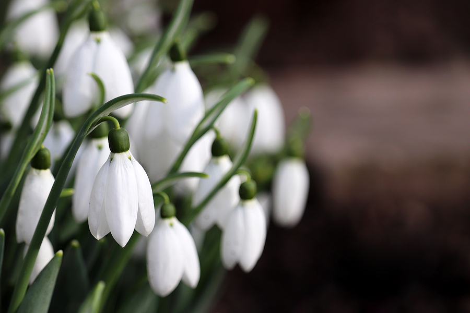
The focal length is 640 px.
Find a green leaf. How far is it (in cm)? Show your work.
Location: (227, 175)
Opposite edges: (186, 225), (256, 110)
Apparent size = sqrt((256 - 186)**2 + (225 - 110)**2) = 135 px
Actual size ~ 3.2 cm
Depth = focal length * actual size / apparent size = 640 * 3.2 / 135 = 15.2 cm
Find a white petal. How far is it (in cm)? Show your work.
Location: (121, 199)
Opposite edges: (121, 154), (122, 245)
Apparent size = sqrt((122 - 121)**2 + (245 - 154)**2) = 91 px
Actual size ~ 1.8 cm
Depth = focal length * actual size / apparent size = 640 * 1.8 / 91 = 12.7 cm
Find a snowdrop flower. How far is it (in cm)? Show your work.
Location: (168, 118)
Opposite edges: (149, 176), (187, 60)
Apparent size = sqrt((187 - 149)**2 + (176 - 60)**2) = 122 px
Actual size ~ 3.1 cm
Depth = focal length * actual size / apparent size = 640 * 3.1 / 122 = 16.3 cm
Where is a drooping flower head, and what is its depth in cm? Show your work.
Location: (120, 194)
Opposite edges: (120, 128), (121, 245)
Apparent size = sqrt((121 - 120)**2 + (245 - 128)**2) = 117 px
Actual size ~ 2.3 cm
Depth = focal length * actual size / apparent size = 640 * 2.3 / 117 = 12.6 cm
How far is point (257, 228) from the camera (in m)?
0.156
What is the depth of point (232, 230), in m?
0.155
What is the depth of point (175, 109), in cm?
15.8
